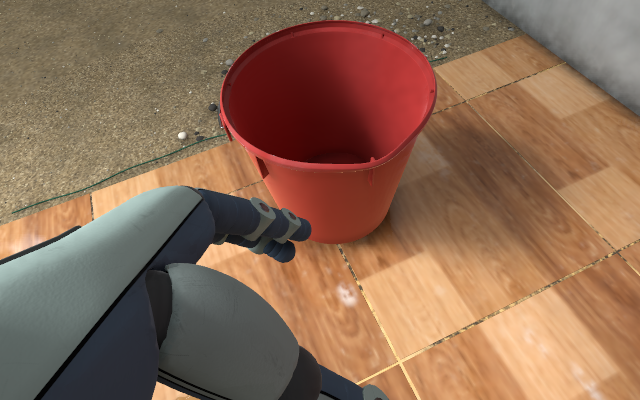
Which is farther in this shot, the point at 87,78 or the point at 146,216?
the point at 87,78

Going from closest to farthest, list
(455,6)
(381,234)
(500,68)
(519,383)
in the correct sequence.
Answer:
(519,383)
(381,234)
(500,68)
(455,6)

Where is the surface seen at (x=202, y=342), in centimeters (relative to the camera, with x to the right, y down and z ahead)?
(-2.3, 2.8, 7.3)

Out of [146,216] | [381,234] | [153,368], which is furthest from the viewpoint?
[381,234]

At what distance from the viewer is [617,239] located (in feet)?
1.995

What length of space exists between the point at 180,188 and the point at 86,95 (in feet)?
3.290

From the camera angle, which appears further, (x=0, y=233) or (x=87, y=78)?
(x=87, y=78)

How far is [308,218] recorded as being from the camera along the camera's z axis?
21.81 inches

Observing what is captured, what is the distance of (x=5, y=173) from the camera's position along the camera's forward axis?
31.24 inches

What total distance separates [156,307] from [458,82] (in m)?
0.893

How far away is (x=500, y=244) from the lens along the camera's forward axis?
2.029ft

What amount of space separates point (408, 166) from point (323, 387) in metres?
0.663

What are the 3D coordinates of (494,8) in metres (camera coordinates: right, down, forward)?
(0.465, -0.510, 0.984)

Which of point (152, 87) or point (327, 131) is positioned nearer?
point (327, 131)

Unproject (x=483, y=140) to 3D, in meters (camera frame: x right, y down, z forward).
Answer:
(0.329, -0.120, 0.744)

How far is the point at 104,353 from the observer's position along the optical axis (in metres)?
0.057

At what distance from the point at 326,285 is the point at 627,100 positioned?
72.6 centimetres

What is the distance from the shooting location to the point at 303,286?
23.77 inches

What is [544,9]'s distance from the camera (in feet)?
2.795

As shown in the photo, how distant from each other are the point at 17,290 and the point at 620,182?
849 mm

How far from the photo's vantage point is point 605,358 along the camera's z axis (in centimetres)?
51.4

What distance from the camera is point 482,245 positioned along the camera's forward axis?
620 mm

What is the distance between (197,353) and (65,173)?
0.879m
